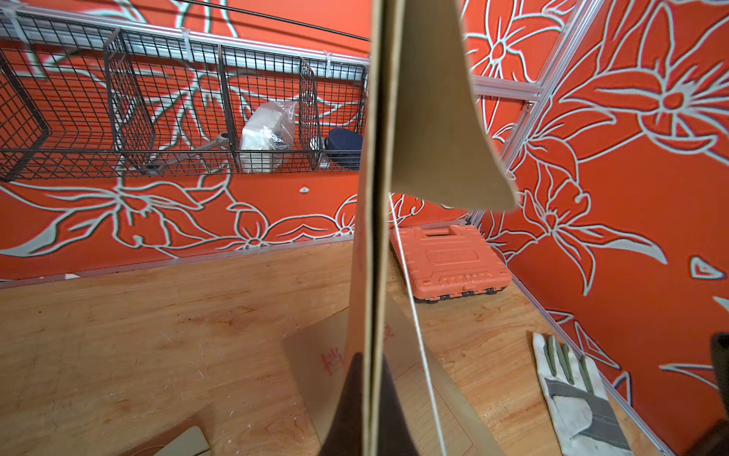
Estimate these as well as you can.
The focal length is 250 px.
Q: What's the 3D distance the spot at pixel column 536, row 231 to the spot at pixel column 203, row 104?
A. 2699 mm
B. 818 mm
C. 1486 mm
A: B.
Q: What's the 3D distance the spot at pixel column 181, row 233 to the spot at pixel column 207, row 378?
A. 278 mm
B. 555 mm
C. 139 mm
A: A.
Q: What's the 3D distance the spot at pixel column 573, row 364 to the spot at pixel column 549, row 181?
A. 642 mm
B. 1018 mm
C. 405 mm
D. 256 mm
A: C.
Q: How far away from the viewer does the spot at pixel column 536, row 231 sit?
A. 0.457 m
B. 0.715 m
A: B.
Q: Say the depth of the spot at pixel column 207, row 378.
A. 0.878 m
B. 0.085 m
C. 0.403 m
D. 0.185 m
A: C.
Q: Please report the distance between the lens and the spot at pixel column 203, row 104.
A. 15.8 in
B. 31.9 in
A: A.
